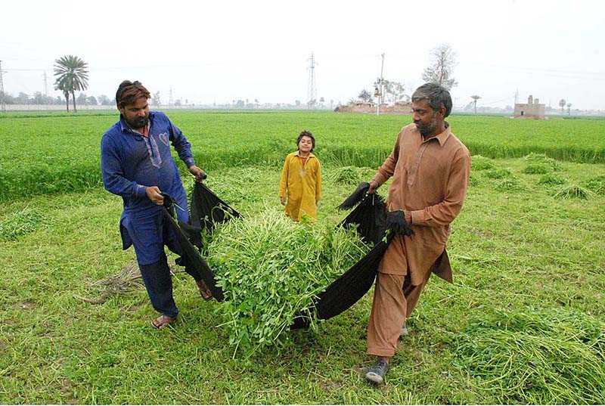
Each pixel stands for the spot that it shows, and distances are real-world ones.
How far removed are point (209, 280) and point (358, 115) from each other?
44.8 meters

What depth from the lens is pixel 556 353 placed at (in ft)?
8.69

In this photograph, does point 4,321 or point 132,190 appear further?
point 4,321

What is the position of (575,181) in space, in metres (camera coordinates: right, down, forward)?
(6.02, -0.48, 9.11)

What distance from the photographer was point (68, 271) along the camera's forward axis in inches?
168

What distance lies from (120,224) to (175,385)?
1334 mm

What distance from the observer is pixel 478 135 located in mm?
16531

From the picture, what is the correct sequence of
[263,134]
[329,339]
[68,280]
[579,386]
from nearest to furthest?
[579,386], [329,339], [68,280], [263,134]

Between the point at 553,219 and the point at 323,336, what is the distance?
4.76 meters

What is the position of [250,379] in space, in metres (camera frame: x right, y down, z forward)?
(-0.34, 1.15, 2.70)

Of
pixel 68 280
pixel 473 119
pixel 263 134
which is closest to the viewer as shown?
pixel 68 280

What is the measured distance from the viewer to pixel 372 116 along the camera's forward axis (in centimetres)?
4031

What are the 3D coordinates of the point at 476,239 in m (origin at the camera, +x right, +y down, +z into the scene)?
(2.25, 0.47, 5.37)

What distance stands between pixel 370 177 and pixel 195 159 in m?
4.04

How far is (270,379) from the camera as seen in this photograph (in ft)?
8.91

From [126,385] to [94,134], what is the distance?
1576cm

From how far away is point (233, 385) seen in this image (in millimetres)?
2637

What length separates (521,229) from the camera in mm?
5738

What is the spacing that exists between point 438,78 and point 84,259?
65350 millimetres

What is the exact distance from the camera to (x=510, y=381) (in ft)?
8.48

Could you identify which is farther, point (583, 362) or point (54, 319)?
point (54, 319)

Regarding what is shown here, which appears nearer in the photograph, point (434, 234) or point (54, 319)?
point (434, 234)

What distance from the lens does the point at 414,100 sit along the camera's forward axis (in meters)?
2.63
